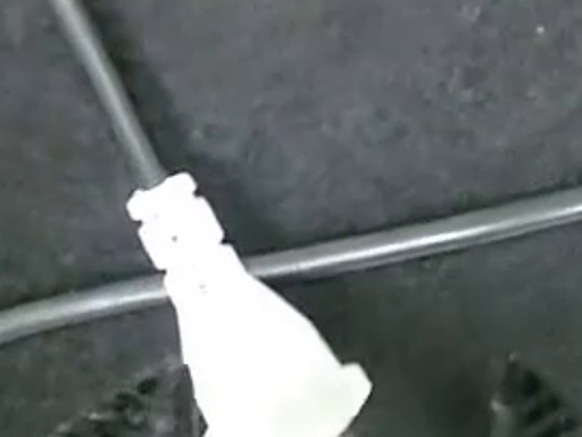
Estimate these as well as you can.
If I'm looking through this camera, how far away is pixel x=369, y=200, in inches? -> 5.2 in
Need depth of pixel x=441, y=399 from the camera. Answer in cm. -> 14.5 cm
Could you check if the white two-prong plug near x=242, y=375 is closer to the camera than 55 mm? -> no
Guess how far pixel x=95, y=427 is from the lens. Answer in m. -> 0.113 m
